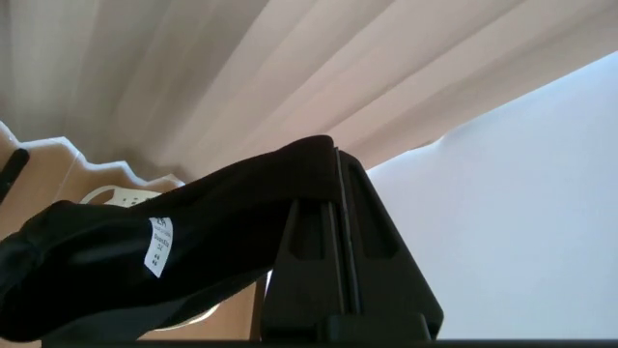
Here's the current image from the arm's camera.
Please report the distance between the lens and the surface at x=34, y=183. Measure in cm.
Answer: 96.4 cm
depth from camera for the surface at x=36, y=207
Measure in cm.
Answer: 95.1 cm
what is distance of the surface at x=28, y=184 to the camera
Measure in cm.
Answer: 95.4 cm
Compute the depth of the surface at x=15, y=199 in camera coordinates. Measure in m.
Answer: 0.921 m
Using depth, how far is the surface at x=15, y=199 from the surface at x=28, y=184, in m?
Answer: 0.056 m
